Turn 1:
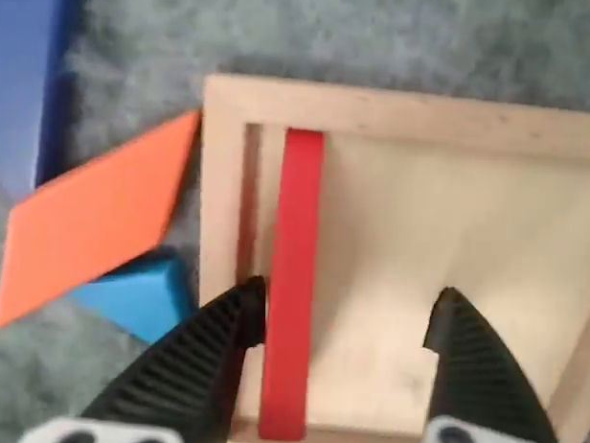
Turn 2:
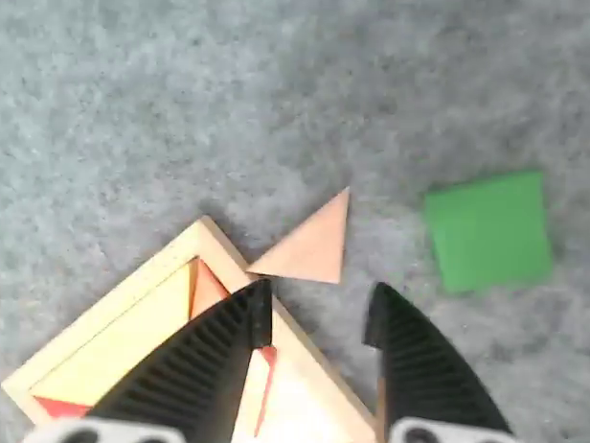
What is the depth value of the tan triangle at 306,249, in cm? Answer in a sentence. Measured from the camera, the tan triangle at 306,249 is 15.6 cm away.
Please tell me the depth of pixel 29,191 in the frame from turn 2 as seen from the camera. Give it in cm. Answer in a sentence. Relative to the camera, pixel 29,191 in the frame from turn 2 sits at a depth of 17.4 cm.
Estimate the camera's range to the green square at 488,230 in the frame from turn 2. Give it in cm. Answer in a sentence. The green square at 488,230 in the frame from turn 2 is at a depth of 14.3 cm.
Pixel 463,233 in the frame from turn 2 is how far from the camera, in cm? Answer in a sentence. Relative to the camera, pixel 463,233 in the frame from turn 2 sits at a depth of 14.5 cm.
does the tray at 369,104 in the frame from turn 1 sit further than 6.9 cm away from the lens yes
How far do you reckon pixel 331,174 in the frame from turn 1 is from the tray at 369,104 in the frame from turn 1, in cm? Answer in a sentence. As the crow flies, pixel 331,174 in the frame from turn 1 to the tray at 369,104 in the frame from turn 1 is 2.0 cm.
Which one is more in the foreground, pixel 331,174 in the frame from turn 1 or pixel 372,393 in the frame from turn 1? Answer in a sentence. Looking at pixel 331,174 in the frame from turn 1 and pixel 372,393 in the frame from turn 1, what sits nearer the lens is pixel 331,174 in the frame from turn 1.
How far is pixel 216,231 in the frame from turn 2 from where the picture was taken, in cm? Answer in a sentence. Pixel 216,231 in the frame from turn 2 is at a depth of 16.2 cm.
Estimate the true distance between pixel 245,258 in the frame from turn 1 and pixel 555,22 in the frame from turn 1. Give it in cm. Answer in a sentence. The real-world distance between pixel 245,258 in the frame from turn 1 and pixel 555,22 in the frame from turn 1 is approximately 9.3 cm.
